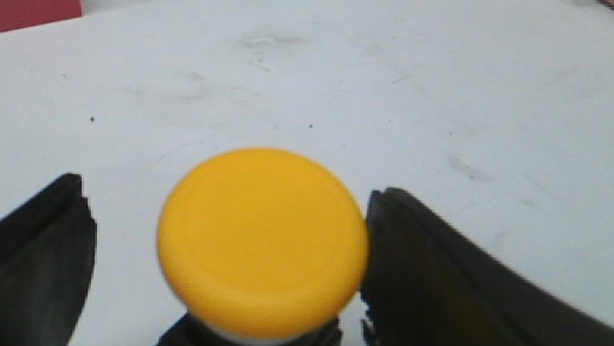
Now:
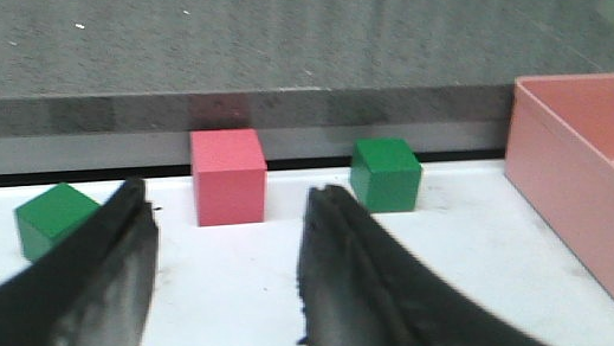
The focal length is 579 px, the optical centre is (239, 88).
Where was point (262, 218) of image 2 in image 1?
[77, 10]
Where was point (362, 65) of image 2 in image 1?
out of view
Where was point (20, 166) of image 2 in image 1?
out of view
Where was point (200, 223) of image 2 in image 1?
out of view
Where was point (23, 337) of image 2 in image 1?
on the gripper
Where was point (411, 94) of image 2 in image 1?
out of view
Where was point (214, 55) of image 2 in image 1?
out of view
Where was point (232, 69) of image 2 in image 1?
out of view
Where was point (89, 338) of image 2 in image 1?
on the gripper
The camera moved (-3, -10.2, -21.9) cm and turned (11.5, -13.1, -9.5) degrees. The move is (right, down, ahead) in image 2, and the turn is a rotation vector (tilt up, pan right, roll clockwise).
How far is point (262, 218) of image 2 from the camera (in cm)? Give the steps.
Same point in image 1: (77, 10)
Lens distortion: small
Without the rotation = (77, 10) rotated by (-11.5, 13.1, 9.5) degrees = (219, 114)
Shift in y = 114 - 218 = -104 px
Pixels from centre = 114 - 88 = 26 px
Depth = (focal length * move down - pixels from centre * move ahead) / shift = (579 * (-10.2) - 26 * (-21.9)) / (-104) = (-5905.8 - (-569.4)) / (-104) = -5336.4 / (-104) = 51.3 cm
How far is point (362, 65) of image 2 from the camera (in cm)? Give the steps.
Same point in image 1: out of view, so can't triangulate
Depth ~ 59.0 cm
